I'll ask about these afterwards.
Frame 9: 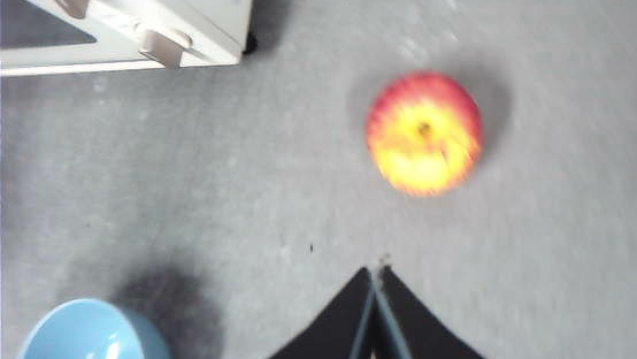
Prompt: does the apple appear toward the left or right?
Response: right

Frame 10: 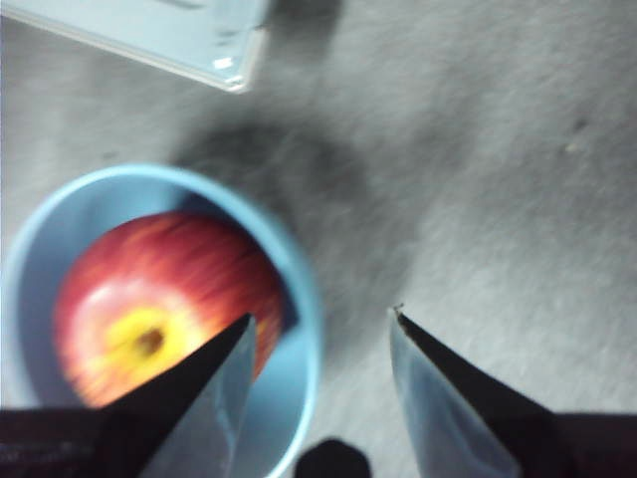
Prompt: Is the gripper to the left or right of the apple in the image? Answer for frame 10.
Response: right

